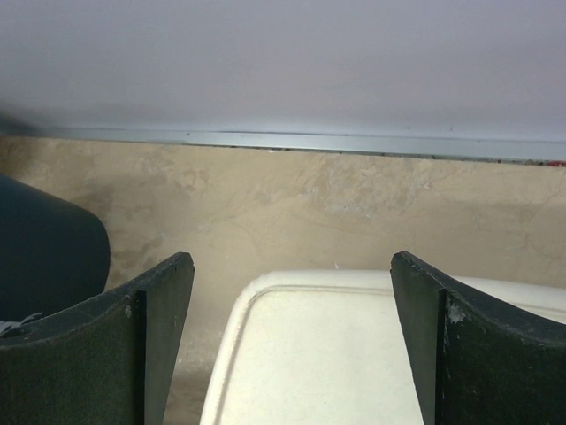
Question: Which is the far one, pixel x=50, y=119 or pixel x=140, y=205?
Answer: pixel x=50, y=119

Question: Please compare pixel x=401, y=47 and pixel x=192, y=204 and say which is nearer to the camera.
Answer: pixel x=401, y=47

Question: Where in the image can you see the cream tub?
Answer: x=328, y=353

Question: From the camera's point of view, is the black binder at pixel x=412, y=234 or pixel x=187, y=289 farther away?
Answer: Can't see any black binder

